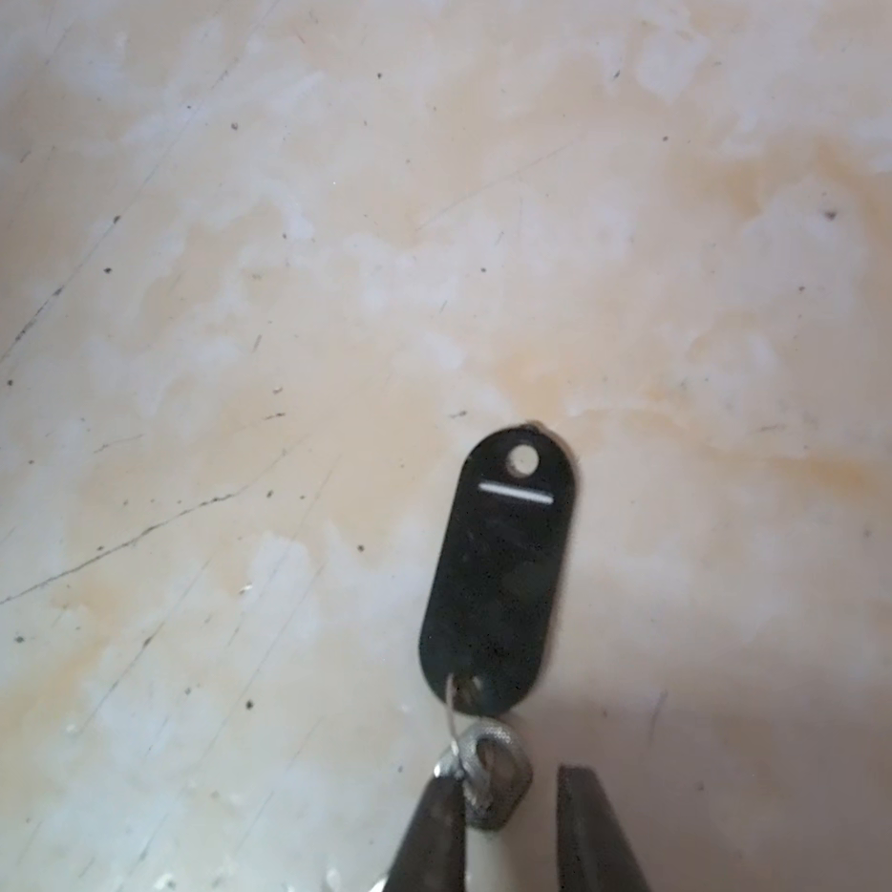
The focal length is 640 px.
[request] Work out how far the small black oblong fob is from the camera's viewpoint. Answer in cm.
[reply] roughly 11.8 centimetres
[request] 0.9 centimetres of clearance, enough for the small black oblong fob? Reply YES or NO.
[reply] NO
